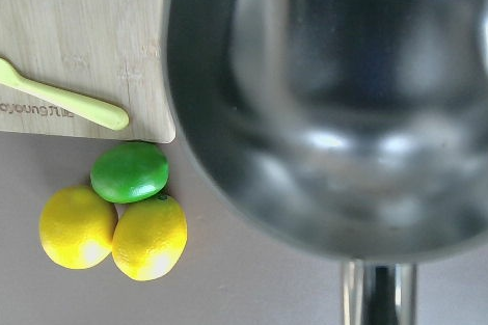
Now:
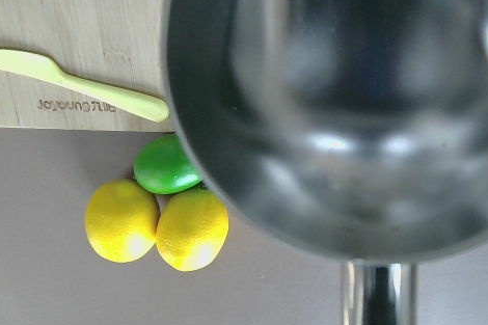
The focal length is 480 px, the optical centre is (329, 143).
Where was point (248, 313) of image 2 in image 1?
[207, 320]
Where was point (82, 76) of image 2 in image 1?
[39, 80]
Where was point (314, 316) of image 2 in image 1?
out of view
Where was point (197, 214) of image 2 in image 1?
[154, 225]
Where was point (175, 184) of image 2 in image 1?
[133, 194]
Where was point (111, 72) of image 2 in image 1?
[70, 77]
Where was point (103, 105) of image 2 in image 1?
[61, 110]
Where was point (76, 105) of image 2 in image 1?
[33, 109]
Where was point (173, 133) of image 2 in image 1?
[135, 140]
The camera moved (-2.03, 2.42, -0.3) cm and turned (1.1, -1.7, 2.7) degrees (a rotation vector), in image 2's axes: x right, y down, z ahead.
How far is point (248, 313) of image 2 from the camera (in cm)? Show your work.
Match in image 1: (207, 320)
Lens distortion: small
Without the rotation = (207, 320) rotated by (-1.1, 1.7, -2.7) degrees = (230, 335)
Disparity in y = 335 - 313 = 22 px
Pixels from centre = 335 - 143 = 192 px
Depth = (focal length * move down - pixels from centre * move ahead) / disparity = (480 * 2.42 - 192 * (-0.3)) / 22 = (1161.6 - (-57.6)) / 22 = 1219.2 / 22 = 55.4 cm
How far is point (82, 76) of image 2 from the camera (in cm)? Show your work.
Match in image 1: (39, 80)
Lens distortion: small
Without the rotation = (39, 80) rotated by (-1.1, 1.7, -2.7) degrees = (56, 103)
Disparity in y = 103 - 76 = 27 px
Pixels from centre = 103 - 143 = -40 px
Depth = (focal length * move down - pixels from centre * move ahead) / disparity = (480 * 2.42 - (-40) * (-0.3)) / 27 = (1161.6 - 12) / 27 = 1149.6 / 27 = 42.6 cm
